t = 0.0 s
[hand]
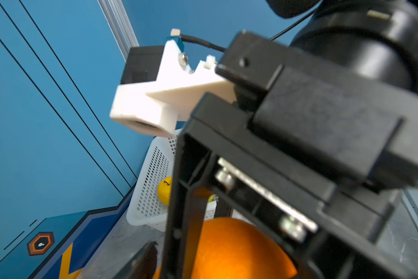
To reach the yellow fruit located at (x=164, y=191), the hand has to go left.
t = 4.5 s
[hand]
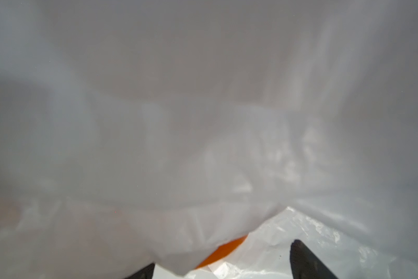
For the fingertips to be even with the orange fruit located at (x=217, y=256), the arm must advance 4.2 centimeters.
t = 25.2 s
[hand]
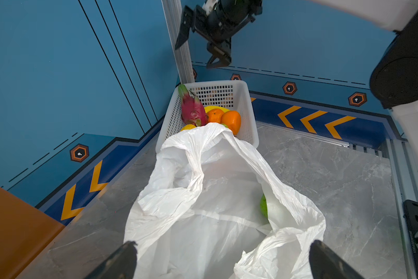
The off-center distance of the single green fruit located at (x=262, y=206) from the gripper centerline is 9.5 centimeters to the right.
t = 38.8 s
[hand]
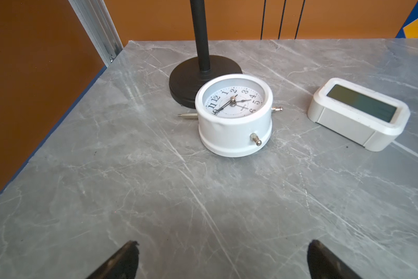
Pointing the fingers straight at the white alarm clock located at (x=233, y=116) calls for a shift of 1.2 centimeters to the right and 3.7 centimeters up.
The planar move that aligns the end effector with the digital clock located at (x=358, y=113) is 14.4 centimeters to the right and 3.8 centimeters up.
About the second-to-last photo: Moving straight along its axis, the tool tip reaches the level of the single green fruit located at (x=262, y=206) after 24.6 centimeters.
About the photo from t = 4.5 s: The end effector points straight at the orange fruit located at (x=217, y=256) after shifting 0.4 centimeters to the left and 6.5 centimeters down.
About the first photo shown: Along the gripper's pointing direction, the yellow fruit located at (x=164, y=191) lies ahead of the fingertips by 31.9 centimeters.
